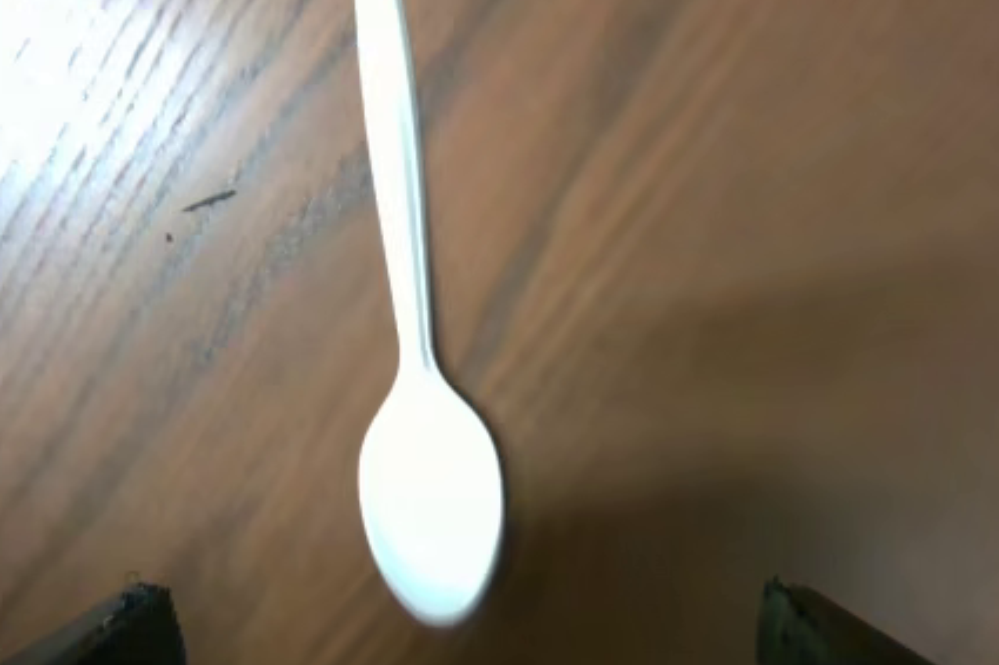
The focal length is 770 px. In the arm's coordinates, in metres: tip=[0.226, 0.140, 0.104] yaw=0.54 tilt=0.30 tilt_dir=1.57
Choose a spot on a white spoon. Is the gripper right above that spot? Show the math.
White spoon: at (431, 466)
Going straight down, the gripper lands at: (390, 405)
Error right in the image ≈ 0.011 m
Error up in the image ≈ -0.017 m
Image right, in the arm's axes = (cos(yaw), sin(yaw)) = (cos(0.54), sin(0.54)) = (0.858, 0.514)
Image up, in the arm's axes = (-sin(yaw), cos(yaw)) = (-0.514, 0.858)
Move = error right × image right + error up × image up = 0.011 × (0.858, 0.514) + (-0.017) × (-0.514, 0.858) = (0.018, -0.009) m
New position = tip + move = (0.226, 0.140) + (0.018, -0.009) = (0.244, 0.131) m
Distance to move = √(0.018² + (-0.009)²) = 0.02012 m
Lined up (within 0.02 m)? 0.02012 ≥ 0.02, so no
